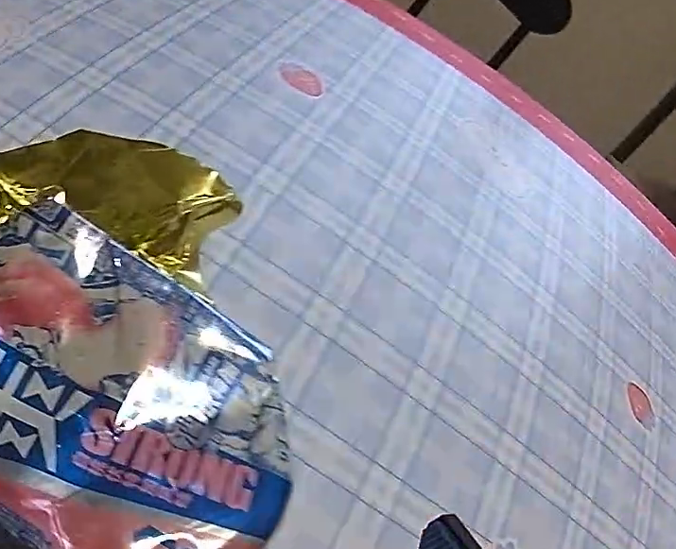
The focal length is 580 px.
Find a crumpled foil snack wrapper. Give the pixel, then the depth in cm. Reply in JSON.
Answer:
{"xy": [78, 379], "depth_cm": 12.4}

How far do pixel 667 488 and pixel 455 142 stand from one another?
241 millimetres

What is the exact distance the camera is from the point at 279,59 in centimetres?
32.9

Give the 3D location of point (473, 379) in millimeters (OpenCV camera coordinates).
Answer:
(62, 44, 254)

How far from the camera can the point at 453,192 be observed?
0.32 metres

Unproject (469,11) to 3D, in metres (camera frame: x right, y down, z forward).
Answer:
(0.317, -0.573, 1.174)

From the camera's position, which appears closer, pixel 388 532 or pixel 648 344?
pixel 388 532

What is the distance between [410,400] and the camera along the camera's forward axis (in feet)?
0.76

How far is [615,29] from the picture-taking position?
110.3 centimetres

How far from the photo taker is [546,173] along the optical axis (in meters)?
0.39

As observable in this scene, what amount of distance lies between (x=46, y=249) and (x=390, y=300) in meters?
0.15

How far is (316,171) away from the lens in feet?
0.93

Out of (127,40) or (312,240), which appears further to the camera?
(127,40)

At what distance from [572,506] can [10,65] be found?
1.119 ft

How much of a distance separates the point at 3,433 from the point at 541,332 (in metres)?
0.26

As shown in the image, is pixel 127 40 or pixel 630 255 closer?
pixel 127 40

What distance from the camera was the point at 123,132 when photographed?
0.805 feet

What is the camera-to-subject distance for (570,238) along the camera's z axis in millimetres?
361
